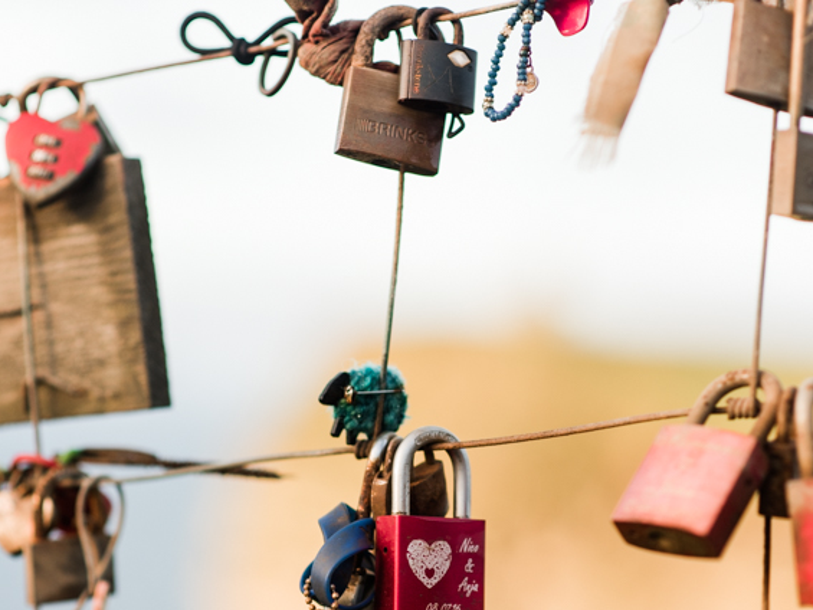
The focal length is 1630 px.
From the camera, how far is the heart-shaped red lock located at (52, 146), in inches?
27.5
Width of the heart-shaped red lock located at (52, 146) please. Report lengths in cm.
4.1
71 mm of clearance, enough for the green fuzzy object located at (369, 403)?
Yes.
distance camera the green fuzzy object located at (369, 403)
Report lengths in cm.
59.3
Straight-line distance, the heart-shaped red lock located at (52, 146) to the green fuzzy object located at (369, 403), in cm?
20.7
